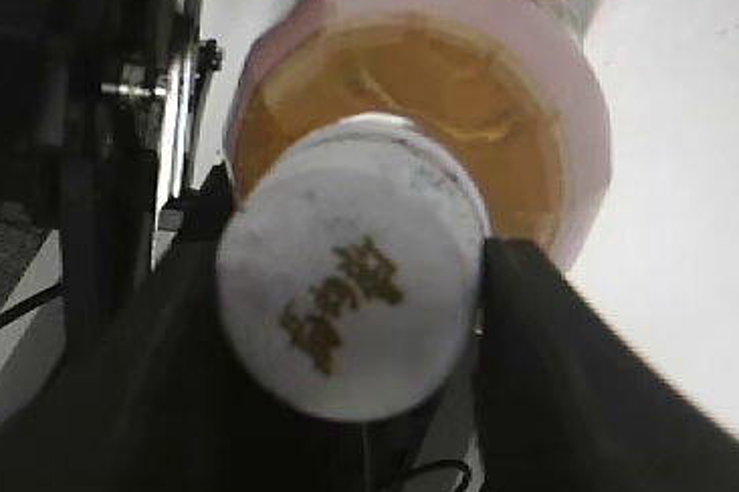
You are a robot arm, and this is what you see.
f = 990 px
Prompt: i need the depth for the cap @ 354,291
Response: 10.3 cm

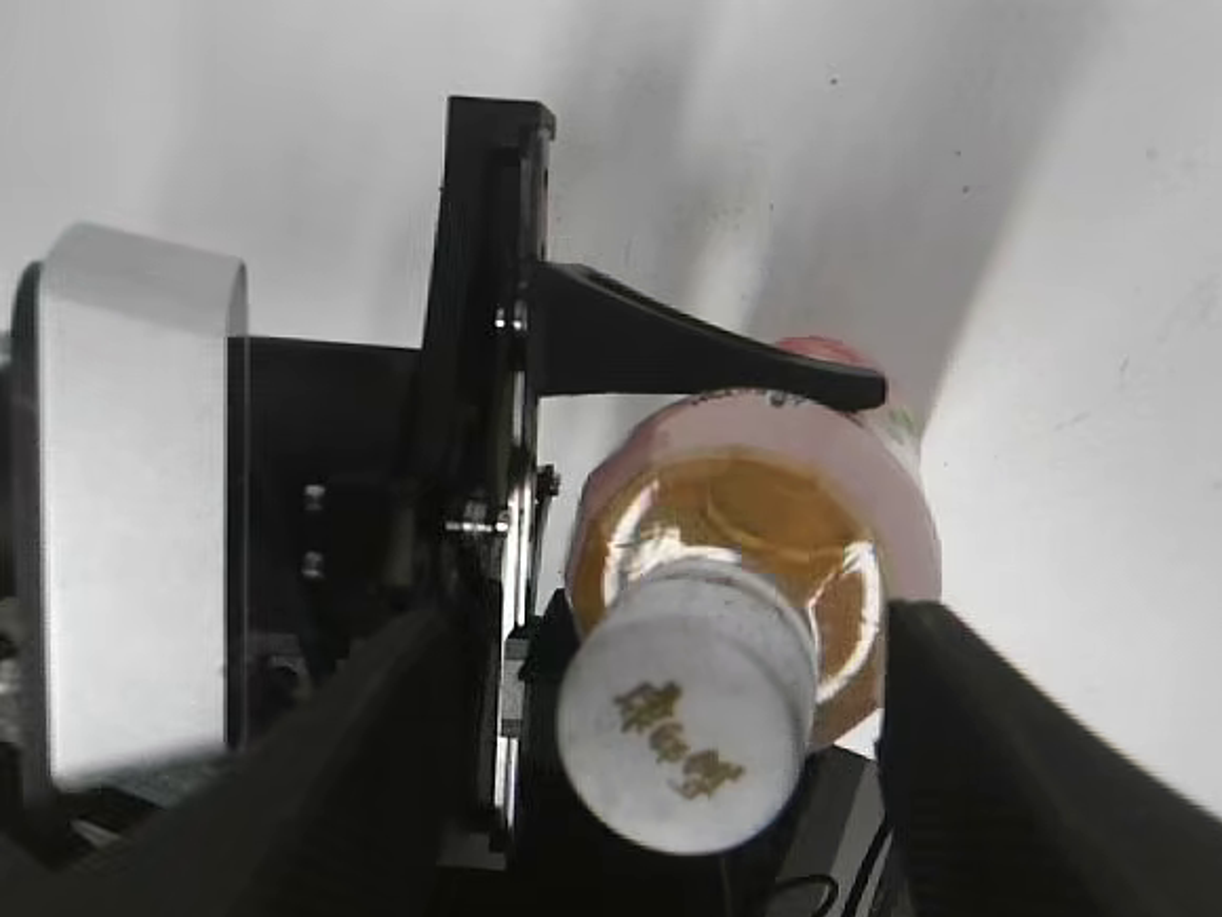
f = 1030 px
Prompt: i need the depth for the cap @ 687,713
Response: 11.1 cm

